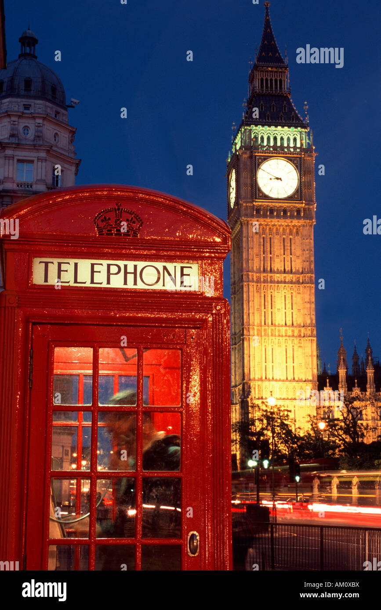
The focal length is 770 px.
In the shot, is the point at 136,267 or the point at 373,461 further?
the point at 373,461

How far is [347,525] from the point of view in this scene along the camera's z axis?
677 inches

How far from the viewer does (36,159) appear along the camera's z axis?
88.3 ft

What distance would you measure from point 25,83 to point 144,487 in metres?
26.9

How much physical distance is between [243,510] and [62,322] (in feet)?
53.7

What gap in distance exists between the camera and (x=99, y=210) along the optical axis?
130 inches

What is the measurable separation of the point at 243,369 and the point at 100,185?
5542 centimetres

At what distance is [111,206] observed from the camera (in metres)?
3.32

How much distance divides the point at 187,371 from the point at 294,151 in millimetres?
59021

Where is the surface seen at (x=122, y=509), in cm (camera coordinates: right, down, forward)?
(-27, 80, 301)

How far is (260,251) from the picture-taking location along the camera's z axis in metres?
60.6

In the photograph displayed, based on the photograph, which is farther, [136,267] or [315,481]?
[315,481]

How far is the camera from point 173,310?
3.23m

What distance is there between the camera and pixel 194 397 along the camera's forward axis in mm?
3176

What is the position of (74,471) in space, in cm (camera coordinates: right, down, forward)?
(-45, 65, 301)

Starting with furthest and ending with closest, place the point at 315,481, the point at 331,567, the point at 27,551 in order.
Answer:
1. the point at 315,481
2. the point at 331,567
3. the point at 27,551

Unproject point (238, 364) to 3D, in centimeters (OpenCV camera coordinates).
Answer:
(383, 477, 6188)

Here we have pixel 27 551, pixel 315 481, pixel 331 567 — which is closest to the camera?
pixel 27 551

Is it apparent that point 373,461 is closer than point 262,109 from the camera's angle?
Yes

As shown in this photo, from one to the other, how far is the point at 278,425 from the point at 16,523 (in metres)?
45.0

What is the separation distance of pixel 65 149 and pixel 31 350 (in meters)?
26.2

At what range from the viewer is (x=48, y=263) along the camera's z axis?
10.6 ft

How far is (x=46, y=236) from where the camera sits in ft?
10.6
